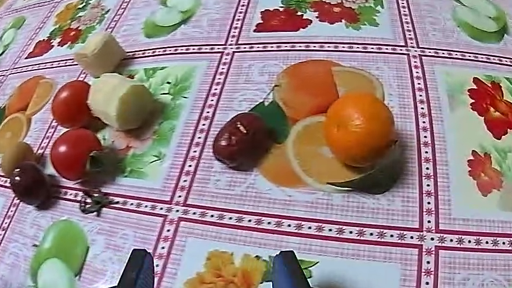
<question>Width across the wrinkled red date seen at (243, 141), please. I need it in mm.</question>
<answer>Approximately 25 millimeters.</answer>
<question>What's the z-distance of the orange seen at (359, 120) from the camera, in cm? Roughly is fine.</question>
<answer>Somewhere near 14 centimeters.</answer>
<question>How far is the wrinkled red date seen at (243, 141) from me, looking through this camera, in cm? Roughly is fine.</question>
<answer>About 18 centimeters from the camera.</answer>
